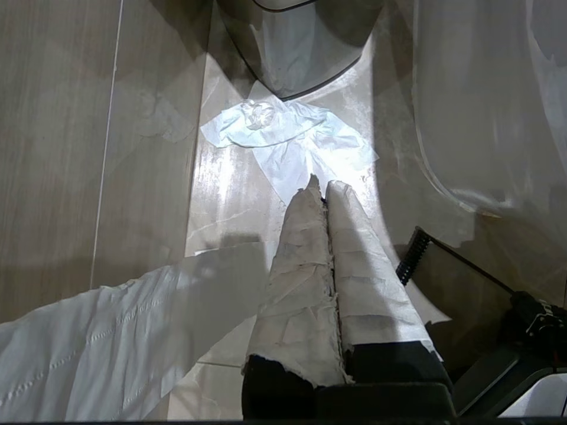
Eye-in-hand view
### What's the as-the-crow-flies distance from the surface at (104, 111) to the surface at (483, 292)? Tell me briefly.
Roughly 56.6 cm in a straight line.

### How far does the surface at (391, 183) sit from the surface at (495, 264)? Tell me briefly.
Best guess: 20.5 cm.

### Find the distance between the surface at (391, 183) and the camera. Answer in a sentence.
I'd say 59.0 cm.

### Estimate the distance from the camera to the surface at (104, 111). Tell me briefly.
About 34.2 cm.

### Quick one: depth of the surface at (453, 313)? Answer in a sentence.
The surface at (453, 313) sits about 58.5 cm away.

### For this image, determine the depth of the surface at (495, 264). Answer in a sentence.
The camera is 58.8 cm from the surface at (495, 264).

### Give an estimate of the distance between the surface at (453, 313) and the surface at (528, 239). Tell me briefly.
Roughly 16.4 cm in a straight line.

